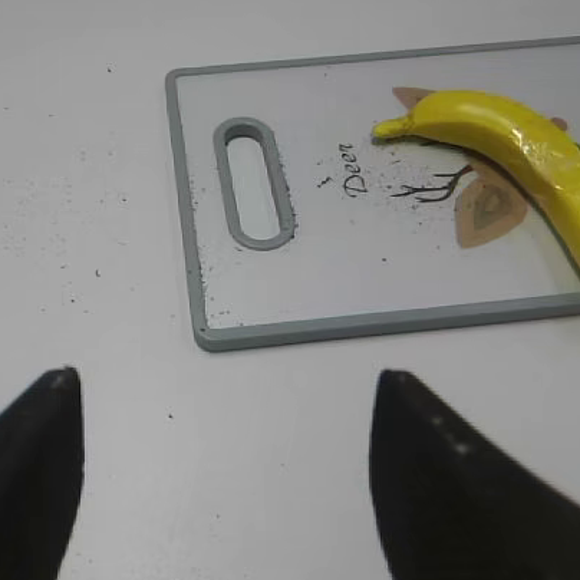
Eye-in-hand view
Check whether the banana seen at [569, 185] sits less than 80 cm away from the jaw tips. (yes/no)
yes

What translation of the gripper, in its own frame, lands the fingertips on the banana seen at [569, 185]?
19.3 cm right; 4.0 cm down; 27.8 cm forward

